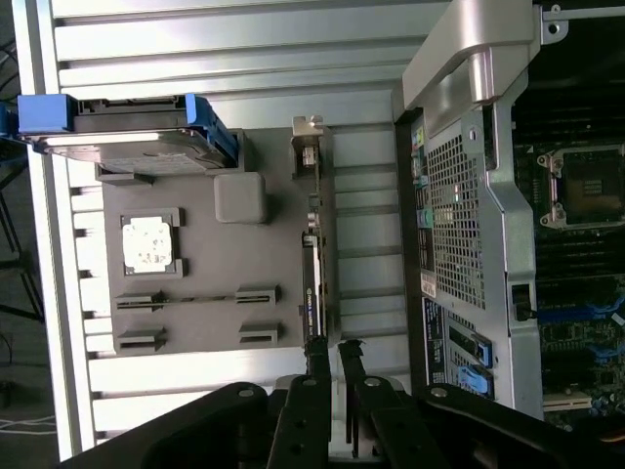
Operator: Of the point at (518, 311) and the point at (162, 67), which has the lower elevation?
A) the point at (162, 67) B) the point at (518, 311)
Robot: A
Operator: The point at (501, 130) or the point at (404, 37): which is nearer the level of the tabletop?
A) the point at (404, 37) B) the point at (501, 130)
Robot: A
